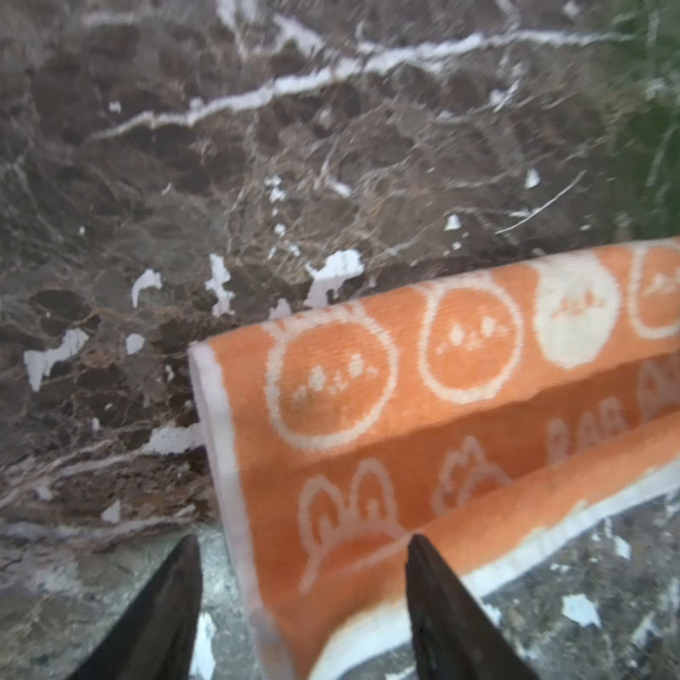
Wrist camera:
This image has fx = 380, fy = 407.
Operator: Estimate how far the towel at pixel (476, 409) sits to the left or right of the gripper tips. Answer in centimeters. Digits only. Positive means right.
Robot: 7.1
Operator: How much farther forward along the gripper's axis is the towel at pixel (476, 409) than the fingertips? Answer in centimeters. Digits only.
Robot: 6.1
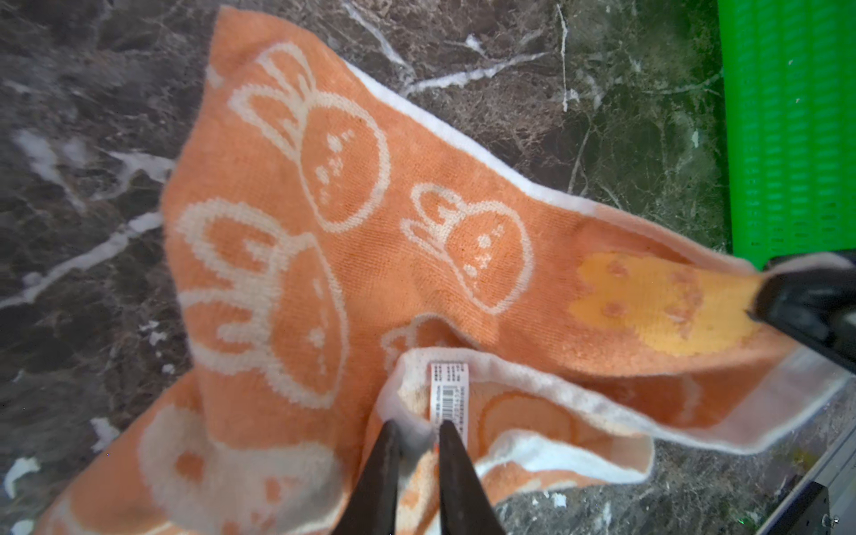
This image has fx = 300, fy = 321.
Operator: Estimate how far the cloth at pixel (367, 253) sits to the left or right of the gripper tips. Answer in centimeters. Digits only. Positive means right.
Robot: -1.9
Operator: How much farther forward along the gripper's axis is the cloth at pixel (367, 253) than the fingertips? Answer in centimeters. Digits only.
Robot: 5.1
